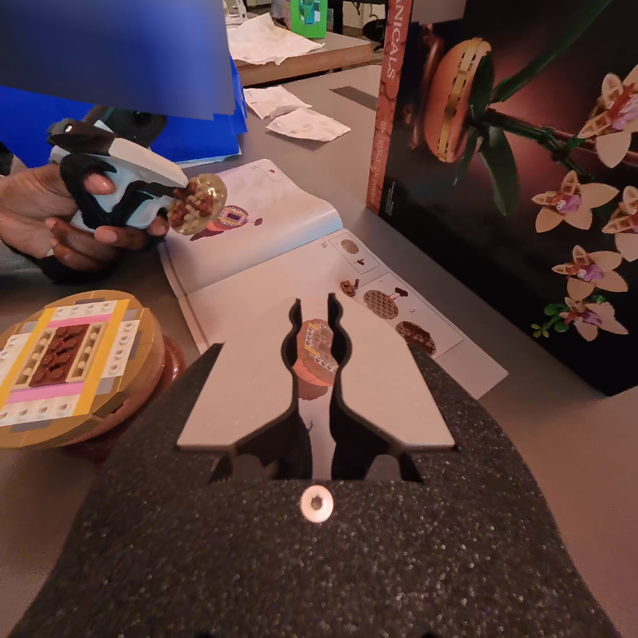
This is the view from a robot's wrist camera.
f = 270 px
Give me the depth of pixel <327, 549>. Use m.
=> 0.044 m
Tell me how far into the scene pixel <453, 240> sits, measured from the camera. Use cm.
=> 22.2 cm
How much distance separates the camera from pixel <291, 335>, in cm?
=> 9.7 cm
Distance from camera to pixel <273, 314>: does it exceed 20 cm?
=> no
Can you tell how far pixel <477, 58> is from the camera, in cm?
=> 15.4 cm
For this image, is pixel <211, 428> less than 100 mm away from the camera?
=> yes
